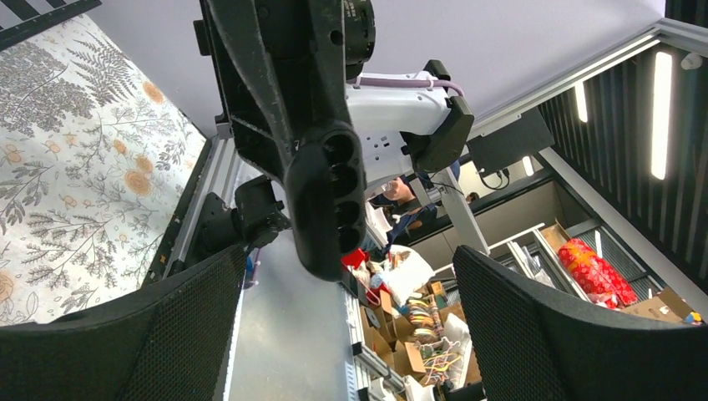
is pixel (389, 362) more distant from the lens than the case at (327, 198)
Yes or no?
=> Yes.
is pixel (643, 175) more distant from the lens than pixel (320, 25)
Yes or no?
=> Yes.
is pixel (87, 208) more distant from the lens than pixel (322, 105)
Yes or no?
=> Yes.
Estimate how far from the lens pixel (230, 384) is. Measure in inches. Tell me briefly.
=> The range from the camera to pixel (230, 384) is 18.5 inches.
Estimate, in the real 3D scene, the distance from pixel (87, 208) to the case at (327, 198). Measure in inches. Tell me briefly.
=> The Euclidean distance from pixel (87, 208) to the case at (327, 198) measures 15.8 inches.
